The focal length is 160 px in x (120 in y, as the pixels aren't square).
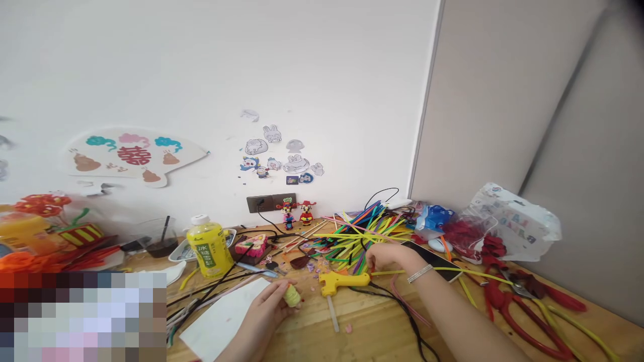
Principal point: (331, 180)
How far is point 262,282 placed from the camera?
354 mm

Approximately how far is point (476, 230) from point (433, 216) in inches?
3.78

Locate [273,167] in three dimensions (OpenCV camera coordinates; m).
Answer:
(-0.202, -0.061, 0.561)

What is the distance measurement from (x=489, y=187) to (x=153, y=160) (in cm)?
96.2

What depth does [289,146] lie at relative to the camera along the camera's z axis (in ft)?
1.803

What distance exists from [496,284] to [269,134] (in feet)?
2.523

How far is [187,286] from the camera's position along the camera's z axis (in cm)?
36.5

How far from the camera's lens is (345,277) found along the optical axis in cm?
35.2

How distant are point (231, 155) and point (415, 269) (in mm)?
615

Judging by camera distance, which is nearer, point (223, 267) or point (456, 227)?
point (223, 267)

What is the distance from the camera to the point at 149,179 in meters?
0.482

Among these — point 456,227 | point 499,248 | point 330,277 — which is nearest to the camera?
point 330,277

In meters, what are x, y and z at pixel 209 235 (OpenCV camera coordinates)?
(-0.267, 0.160, 0.351)

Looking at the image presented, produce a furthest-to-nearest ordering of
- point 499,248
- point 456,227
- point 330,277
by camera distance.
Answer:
point 456,227, point 499,248, point 330,277

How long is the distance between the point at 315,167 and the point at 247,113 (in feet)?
1.002

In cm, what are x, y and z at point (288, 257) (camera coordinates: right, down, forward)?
(-11.9, 28.8, 44.6)

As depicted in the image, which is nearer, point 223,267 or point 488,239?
point 223,267

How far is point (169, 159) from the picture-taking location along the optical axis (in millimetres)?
474

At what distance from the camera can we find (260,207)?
59.7cm

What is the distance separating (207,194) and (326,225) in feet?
1.453

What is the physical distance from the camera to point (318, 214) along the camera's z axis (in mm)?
692

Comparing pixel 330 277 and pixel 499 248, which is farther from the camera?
pixel 499 248

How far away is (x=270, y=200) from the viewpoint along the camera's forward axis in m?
0.597
